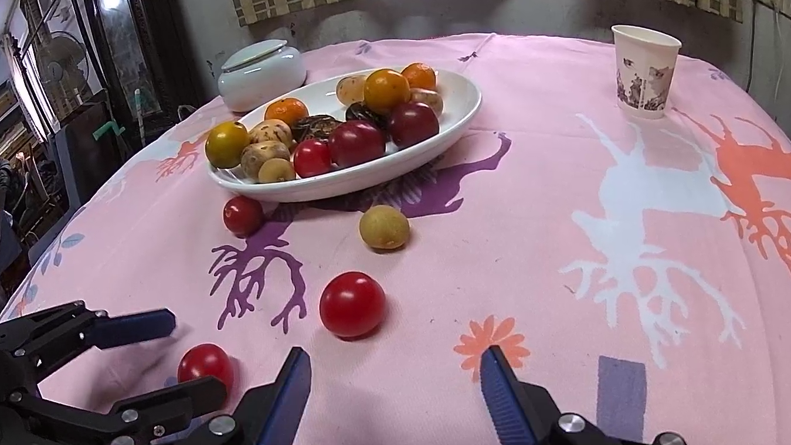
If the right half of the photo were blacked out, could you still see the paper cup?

no

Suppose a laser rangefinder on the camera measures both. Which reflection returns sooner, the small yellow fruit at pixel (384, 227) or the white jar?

the small yellow fruit

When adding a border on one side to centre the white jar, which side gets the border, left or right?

left

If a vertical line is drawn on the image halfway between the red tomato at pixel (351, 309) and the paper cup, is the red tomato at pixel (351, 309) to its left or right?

left

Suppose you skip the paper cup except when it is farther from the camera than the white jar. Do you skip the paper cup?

yes

